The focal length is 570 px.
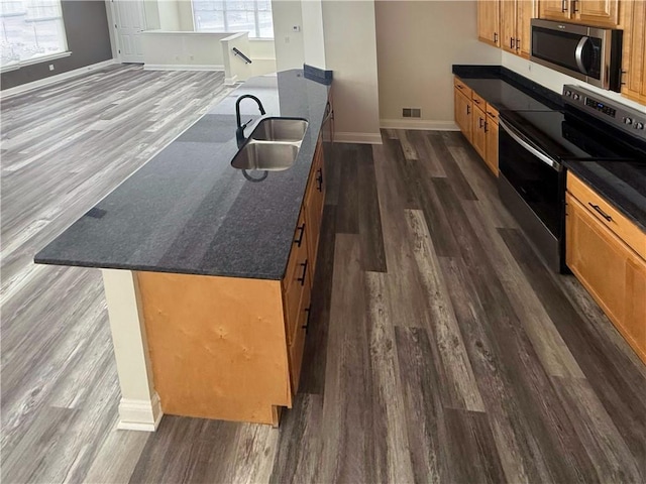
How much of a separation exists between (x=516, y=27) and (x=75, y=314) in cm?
407

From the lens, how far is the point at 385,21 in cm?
665

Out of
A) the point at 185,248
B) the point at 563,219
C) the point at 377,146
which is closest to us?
the point at 185,248

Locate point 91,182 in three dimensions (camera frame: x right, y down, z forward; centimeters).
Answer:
(-229, -59, 567)

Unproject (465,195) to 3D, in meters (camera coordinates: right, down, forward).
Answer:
(1.21, -0.40, 4.87)

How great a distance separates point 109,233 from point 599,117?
3.08 m

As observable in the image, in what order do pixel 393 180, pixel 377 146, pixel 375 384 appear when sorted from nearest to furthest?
1. pixel 375 384
2. pixel 393 180
3. pixel 377 146

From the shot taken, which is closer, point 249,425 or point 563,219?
point 249,425

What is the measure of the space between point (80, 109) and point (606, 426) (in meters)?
9.03

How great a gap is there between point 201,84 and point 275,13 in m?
3.34

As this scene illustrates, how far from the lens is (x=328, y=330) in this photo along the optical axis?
2.99 m

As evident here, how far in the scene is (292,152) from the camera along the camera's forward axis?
349 cm

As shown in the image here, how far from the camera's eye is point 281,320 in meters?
2.10

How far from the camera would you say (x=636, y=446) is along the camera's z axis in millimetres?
2125

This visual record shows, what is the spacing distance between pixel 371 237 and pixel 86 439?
239 cm

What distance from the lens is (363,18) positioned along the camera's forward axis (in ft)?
20.0

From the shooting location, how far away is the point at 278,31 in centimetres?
846

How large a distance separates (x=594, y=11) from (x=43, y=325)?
351 centimetres

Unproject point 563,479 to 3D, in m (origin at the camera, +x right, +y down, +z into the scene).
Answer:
(0.84, 0.83, 2.00)

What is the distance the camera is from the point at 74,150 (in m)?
6.81

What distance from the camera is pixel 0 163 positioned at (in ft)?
20.7

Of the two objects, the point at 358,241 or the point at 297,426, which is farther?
the point at 358,241
